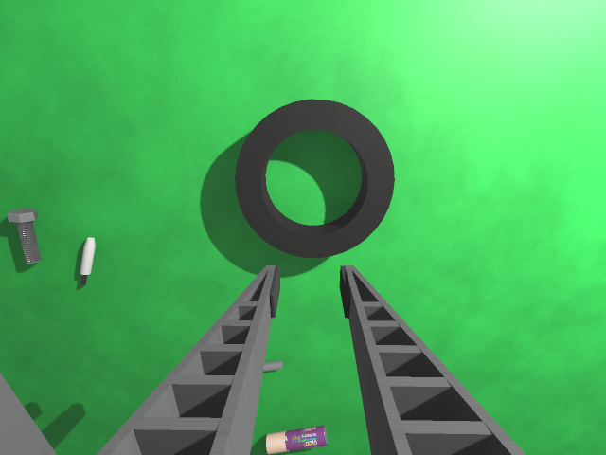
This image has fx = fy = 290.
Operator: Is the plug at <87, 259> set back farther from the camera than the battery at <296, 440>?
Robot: no
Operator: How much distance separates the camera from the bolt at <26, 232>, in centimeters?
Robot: roughly 23.2 centimeters
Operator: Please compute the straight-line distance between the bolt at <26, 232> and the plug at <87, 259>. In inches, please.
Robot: roughly 1.9 inches
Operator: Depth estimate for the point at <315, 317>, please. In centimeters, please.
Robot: roughly 27.0 centimeters
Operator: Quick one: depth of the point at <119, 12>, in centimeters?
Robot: roughly 19.0 centimeters
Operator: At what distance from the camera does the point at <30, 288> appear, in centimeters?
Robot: roughly 26.2 centimeters
